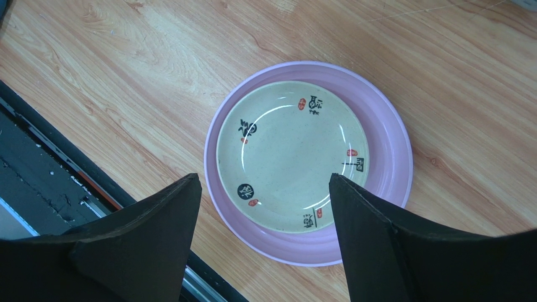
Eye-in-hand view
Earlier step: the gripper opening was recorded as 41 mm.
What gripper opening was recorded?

41 mm

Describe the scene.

A pale plate with dark and red markings sits inside a larger purple plate on a light wood-grain surface. Two dark gripper fingers reach in from the bottom of the view. Part of a dark object is visible at the lower left.

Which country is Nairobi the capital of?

Kenya

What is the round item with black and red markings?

It is a pale, off-white plate.

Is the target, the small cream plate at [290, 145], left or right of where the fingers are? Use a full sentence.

From the hand's current position, the small cream plate at [290, 145] is to the right.

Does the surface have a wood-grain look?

Yes, it does.

